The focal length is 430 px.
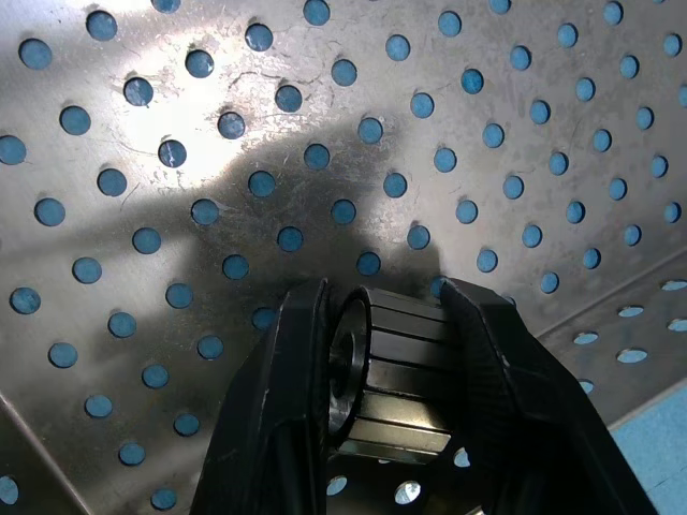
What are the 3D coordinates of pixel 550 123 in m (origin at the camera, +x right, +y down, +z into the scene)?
(0.057, -0.035, 0.111)

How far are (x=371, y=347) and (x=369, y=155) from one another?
0.047 meters

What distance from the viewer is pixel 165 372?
3.82 inches

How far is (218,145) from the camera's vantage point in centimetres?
9.5

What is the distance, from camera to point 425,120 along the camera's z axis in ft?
0.340

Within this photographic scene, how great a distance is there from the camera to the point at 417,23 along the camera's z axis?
0.329 ft

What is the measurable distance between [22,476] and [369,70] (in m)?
0.120

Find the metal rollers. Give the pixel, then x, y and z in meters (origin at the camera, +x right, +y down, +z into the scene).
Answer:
[392, 369], at (0.011, 0.021, 0.078)

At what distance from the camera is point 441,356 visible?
83 millimetres

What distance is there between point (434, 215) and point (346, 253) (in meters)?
0.025

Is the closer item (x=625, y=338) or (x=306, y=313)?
(x=306, y=313)

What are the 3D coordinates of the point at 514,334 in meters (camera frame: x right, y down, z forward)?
(0.032, 0.014, 0.074)

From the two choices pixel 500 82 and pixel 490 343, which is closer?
pixel 490 343

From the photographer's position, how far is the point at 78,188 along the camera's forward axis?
0.291 ft

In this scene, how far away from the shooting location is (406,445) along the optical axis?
0.081 metres

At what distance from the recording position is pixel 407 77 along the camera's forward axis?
101 millimetres
